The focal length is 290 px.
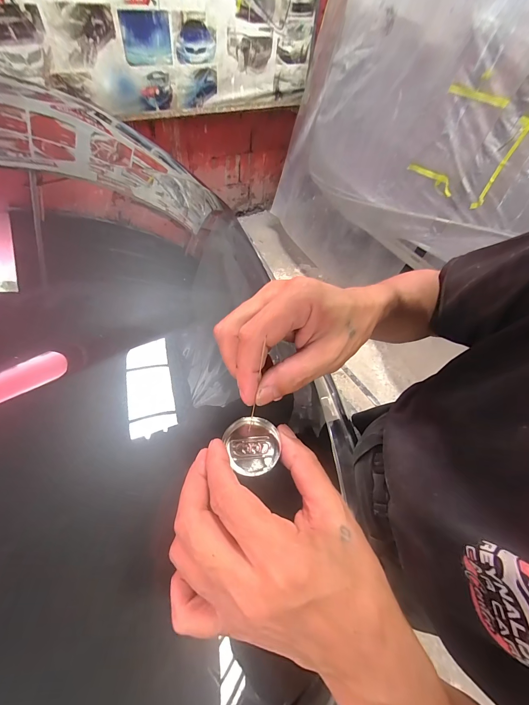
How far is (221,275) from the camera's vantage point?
0.676 metres

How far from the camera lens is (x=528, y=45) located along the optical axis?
81.1 cm

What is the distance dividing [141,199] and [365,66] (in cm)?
114.1

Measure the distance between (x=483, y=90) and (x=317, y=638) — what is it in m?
1.355

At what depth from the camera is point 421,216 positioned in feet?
4.287

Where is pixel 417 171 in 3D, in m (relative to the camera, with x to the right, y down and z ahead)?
(0.612, -0.727, 1.196)

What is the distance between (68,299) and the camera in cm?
151.5

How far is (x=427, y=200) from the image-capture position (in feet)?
4.014

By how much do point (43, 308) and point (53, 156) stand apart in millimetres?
766

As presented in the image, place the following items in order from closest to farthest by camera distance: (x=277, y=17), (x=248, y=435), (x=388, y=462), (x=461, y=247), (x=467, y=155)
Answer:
1. (x=248, y=435)
2. (x=388, y=462)
3. (x=467, y=155)
4. (x=461, y=247)
5. (x=277, y=17)

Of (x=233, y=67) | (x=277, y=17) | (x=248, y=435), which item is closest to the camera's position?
(x=248, y=435)

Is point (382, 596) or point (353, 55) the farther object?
point (353, 55)

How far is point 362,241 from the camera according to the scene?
1.700 metres

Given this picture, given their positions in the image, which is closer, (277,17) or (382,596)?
(382,596)

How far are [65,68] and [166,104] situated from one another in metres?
0.572

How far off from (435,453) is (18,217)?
73.67 inches

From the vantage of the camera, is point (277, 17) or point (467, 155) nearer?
point (467, 155)

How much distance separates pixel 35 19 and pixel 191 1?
719mm

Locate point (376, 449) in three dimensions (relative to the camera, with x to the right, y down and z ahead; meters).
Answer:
(0.155, 0.138, 0.406)

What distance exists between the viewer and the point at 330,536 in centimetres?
15.4

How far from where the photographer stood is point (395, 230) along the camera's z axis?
1415mm

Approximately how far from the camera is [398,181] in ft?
4.658

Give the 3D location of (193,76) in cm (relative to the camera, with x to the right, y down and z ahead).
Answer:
(-42.6, -163.9, 171.5)
